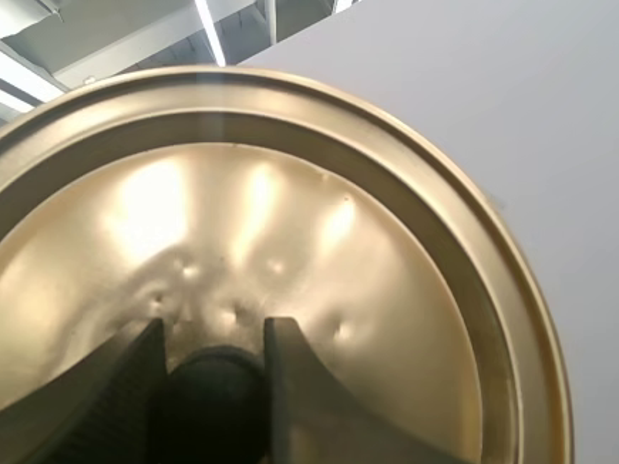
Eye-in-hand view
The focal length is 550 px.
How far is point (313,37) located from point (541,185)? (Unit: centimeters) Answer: ~18.3 centimeters
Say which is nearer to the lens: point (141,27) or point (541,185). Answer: Point (541,185)
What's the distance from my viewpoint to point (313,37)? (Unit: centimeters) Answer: ~36.8 centimeters
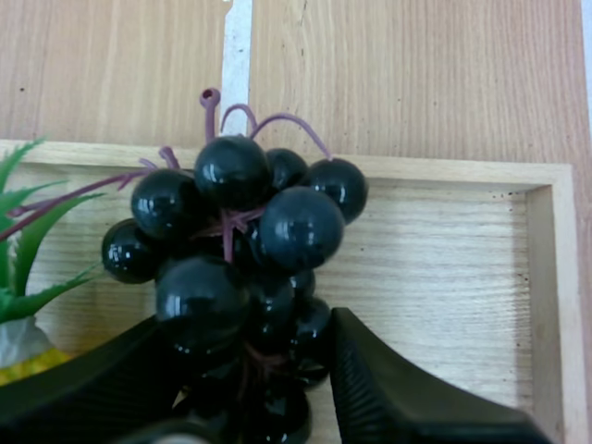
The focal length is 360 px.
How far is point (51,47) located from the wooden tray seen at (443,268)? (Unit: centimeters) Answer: ~19.5 centimeters
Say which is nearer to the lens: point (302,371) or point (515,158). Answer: Point (302,371)
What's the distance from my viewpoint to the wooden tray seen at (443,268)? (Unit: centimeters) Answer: ~14.2 centimeters
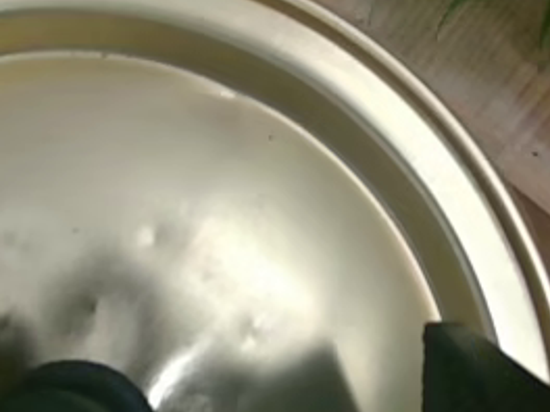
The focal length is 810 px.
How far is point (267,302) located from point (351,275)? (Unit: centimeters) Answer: ~1.5 centimeters
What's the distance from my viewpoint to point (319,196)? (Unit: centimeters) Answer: ~14.6 centimeters
